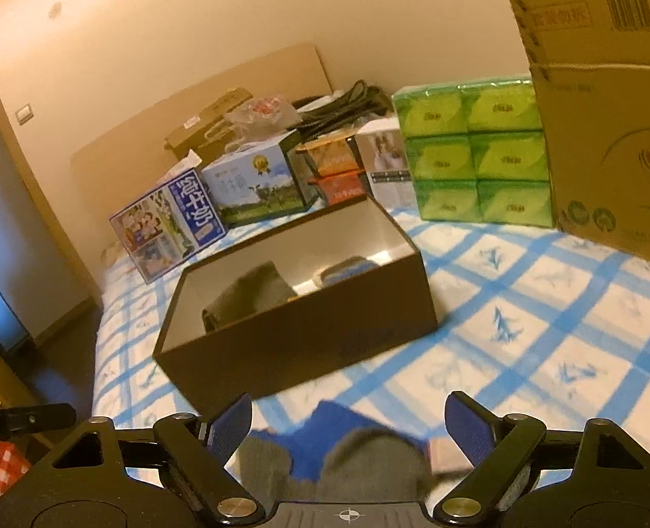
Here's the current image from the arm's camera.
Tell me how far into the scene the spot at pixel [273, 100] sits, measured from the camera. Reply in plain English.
The spot at pixel [273, 100] is at a depth of 4.8 feet.
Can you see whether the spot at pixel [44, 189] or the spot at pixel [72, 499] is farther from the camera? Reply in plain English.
Of the spot at pixel [44, 189] and the spot at pixel [72, 499], the more distant from the viewpoint is the spot at pixel [44, 189].
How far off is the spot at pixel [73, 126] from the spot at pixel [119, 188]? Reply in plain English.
The direct distance between the spot at pixel [119, 188] and the spot at pixel [73, 126] works out to 1.3 feet.
